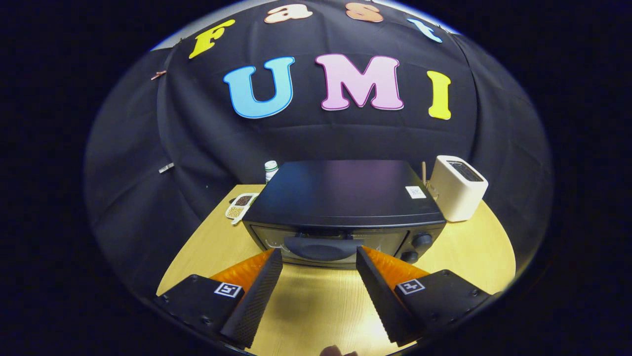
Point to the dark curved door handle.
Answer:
(321, 247)

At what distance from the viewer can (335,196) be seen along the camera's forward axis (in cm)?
26.3

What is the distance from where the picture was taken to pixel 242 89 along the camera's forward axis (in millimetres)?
574

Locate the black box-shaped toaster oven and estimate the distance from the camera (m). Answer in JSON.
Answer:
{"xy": [345, 198], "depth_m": 0.256}

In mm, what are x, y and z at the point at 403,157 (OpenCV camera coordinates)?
(429, -157, 750)

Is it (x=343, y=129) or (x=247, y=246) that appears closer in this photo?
(x=247, y=246)

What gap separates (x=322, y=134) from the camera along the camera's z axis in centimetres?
70.8

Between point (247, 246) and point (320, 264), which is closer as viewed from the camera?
point (320, 264)

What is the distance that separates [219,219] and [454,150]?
4.171 ft

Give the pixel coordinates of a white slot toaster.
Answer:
[457, 188]

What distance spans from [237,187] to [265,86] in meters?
0.57

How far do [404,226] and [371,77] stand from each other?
2.325ft

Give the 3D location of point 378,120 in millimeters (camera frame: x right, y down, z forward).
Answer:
(265, -334, 656)

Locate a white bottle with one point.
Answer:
[270,169]

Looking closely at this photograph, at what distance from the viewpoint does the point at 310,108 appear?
0.64 meters

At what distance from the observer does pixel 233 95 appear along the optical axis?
23.01 inches

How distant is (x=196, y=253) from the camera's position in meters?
0.37

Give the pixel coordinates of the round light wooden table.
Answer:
[468, 251]

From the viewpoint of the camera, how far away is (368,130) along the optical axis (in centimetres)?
68.4

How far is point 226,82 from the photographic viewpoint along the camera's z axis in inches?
21.14

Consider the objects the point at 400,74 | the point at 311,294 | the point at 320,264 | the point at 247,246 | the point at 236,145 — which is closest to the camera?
the point at 311,294
